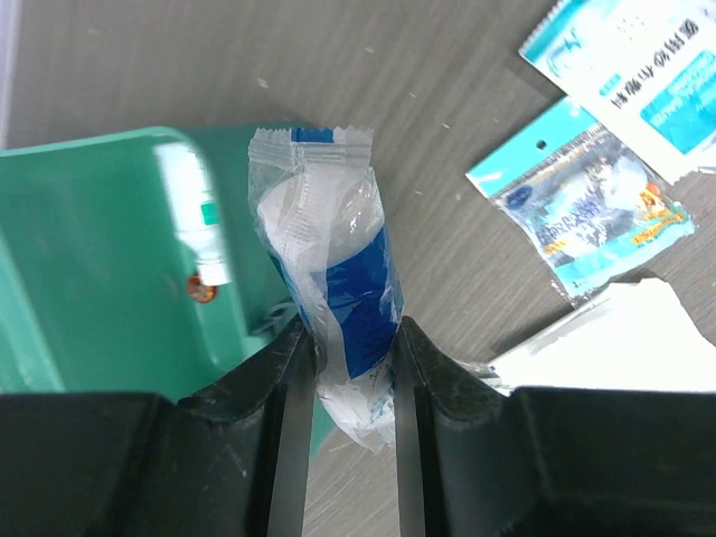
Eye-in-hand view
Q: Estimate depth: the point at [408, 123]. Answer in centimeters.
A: 26.3 centimeters
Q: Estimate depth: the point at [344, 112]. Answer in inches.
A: 10.8 inches
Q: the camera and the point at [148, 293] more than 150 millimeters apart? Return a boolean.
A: true
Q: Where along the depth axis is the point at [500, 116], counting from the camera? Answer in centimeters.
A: 24.4 centimeters
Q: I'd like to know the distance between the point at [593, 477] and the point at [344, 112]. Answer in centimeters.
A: 27.0 centimeters
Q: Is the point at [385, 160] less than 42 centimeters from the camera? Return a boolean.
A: true
